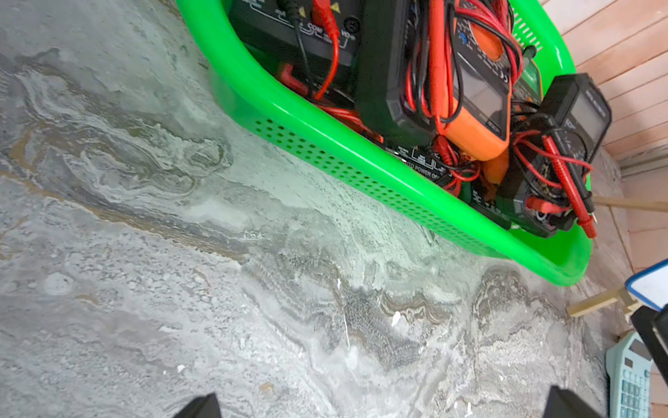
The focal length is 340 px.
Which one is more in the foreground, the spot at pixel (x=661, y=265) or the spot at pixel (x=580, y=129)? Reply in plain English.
The closer one is the spot at pixel (x=580, y=129).
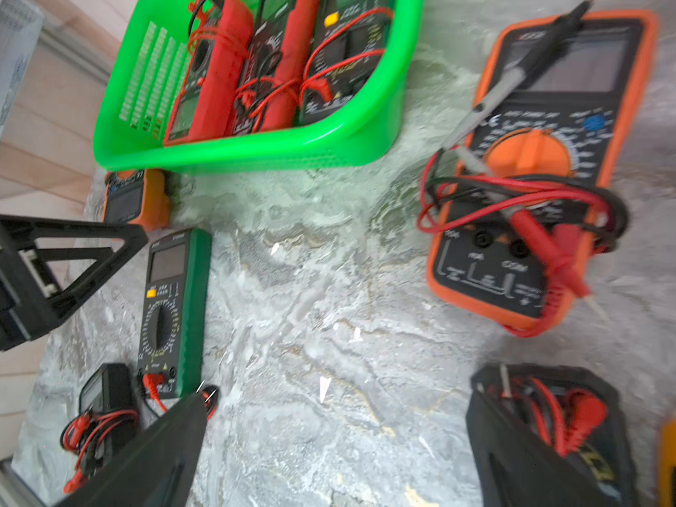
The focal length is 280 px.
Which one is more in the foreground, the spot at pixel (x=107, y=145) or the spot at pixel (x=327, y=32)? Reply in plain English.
The closer one is the spot at pixel (x=327, y=32).
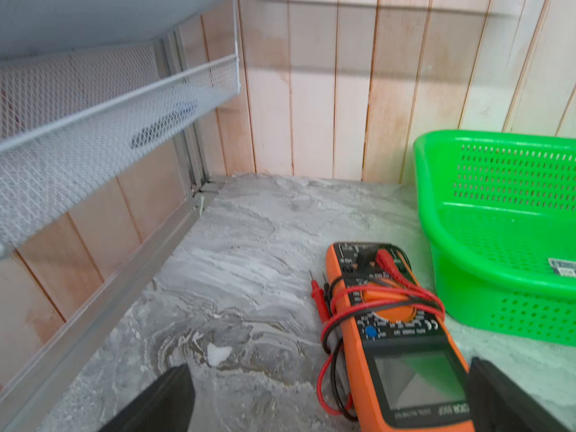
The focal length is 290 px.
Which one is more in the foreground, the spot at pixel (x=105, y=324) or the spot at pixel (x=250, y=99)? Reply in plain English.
The closer one is the spot at pixel (x=105, y=324).
